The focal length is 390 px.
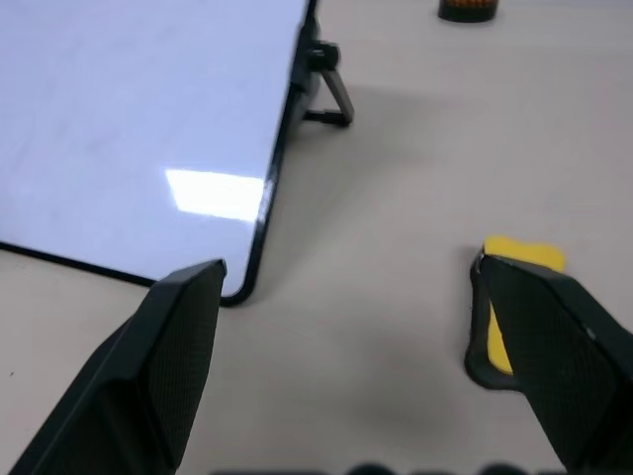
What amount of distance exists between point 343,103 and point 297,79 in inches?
1.90

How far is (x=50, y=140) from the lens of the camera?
19.9 centimetres

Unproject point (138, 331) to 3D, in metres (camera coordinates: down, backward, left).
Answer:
(0.016, -0.065, 0.029)

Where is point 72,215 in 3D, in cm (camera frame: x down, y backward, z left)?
(-1.1, -19.2, 11.8)

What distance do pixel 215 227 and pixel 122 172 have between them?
0.057m

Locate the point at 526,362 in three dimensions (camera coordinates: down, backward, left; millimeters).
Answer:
(27, -82, -46)

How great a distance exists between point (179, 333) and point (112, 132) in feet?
0.525

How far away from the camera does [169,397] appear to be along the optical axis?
6.7 cm

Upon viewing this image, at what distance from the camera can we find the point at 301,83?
18.1 centimetres

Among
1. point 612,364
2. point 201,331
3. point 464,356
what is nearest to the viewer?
point 612,364

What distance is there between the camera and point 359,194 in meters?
0.216

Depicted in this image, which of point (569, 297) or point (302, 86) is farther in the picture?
point (302, 86)

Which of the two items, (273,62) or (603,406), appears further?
(273,62)

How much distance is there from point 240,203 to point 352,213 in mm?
63

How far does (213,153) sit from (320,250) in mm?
69

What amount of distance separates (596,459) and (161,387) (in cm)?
7.2

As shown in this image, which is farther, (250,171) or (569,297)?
(250,171)

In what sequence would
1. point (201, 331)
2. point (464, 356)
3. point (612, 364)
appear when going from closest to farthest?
point (612, 364), point (201, 331), point (464, 356)

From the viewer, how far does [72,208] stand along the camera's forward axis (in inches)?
7.56

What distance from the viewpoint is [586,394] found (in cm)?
6.5

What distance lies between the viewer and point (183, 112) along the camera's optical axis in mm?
188

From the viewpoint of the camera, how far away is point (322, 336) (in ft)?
0.530

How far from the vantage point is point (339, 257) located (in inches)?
7.50
